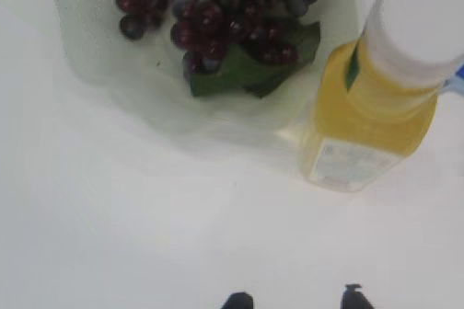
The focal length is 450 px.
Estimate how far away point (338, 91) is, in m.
0.219
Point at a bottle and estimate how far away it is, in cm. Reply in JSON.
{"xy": [383, 80], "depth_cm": 17.9}
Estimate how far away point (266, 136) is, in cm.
35.9
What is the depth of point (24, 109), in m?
0.352
